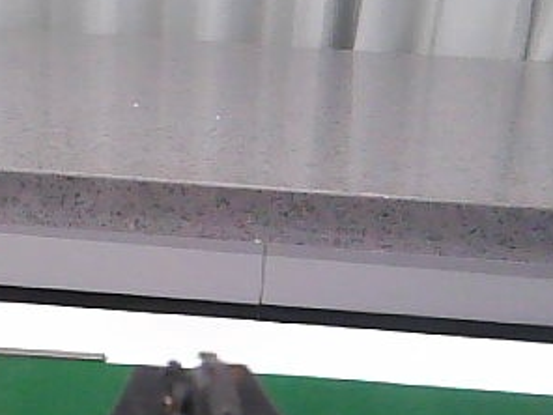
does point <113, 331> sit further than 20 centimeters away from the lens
yes
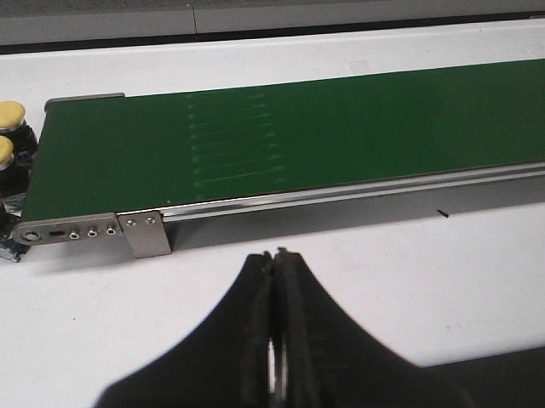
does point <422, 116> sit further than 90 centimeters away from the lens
no
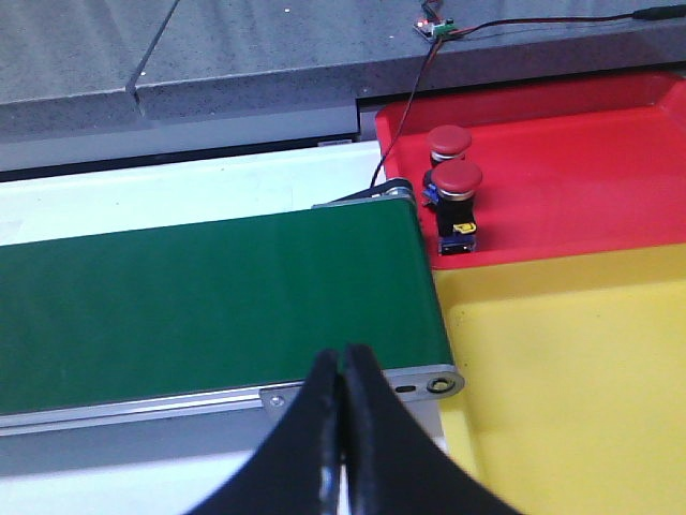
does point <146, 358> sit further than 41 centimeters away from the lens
no
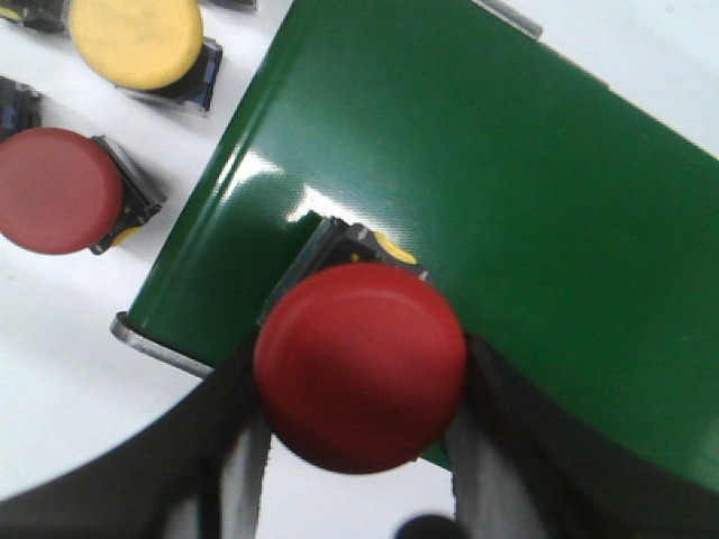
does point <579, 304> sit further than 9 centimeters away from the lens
yes
